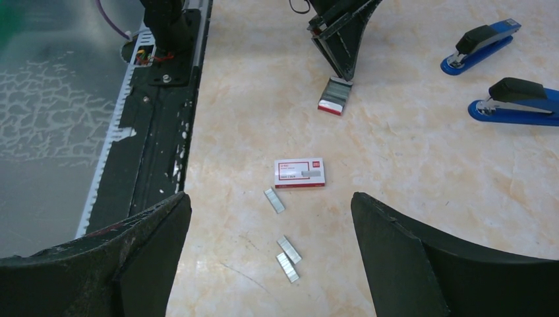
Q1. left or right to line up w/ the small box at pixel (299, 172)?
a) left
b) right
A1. b)

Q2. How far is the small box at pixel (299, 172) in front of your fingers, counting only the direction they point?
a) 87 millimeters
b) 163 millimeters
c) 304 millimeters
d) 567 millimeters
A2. b)

